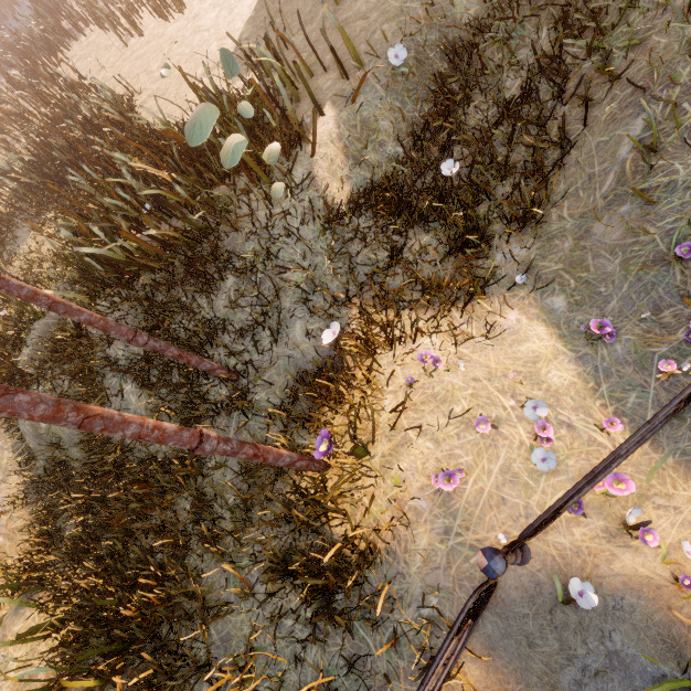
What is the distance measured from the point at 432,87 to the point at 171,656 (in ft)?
27.0

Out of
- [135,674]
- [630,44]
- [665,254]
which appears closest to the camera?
[665,254]

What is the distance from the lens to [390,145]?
17.9 ft

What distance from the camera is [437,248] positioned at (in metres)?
4.72

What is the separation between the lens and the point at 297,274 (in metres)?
5.06

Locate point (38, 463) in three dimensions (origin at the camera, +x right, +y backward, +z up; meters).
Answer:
(-7.01, -8.00, -2.68)

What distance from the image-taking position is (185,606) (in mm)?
4539

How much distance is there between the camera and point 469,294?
418cm

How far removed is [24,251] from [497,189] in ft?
44.8

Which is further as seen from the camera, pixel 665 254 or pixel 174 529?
pixel 174 529

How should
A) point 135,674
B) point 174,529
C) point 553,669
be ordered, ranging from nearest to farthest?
point 553,669 → point 135,674 → point 174,529

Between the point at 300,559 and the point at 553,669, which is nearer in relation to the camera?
the point at 553,669

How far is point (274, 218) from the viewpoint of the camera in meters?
5.14

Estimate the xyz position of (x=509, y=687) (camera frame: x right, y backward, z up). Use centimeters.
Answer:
(129, -278, -268)

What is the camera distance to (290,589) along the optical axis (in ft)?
12.1

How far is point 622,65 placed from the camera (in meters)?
3.52

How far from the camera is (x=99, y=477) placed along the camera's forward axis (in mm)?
6742

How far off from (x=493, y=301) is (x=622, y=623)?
2972 mm

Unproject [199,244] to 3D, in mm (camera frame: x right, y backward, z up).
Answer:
(-2333, -5618, 1611)

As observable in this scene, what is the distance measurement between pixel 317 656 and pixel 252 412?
2.72m

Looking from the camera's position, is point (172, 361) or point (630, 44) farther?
point (172, 361)

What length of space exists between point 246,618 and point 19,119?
19.4m

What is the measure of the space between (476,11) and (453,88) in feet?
2.84
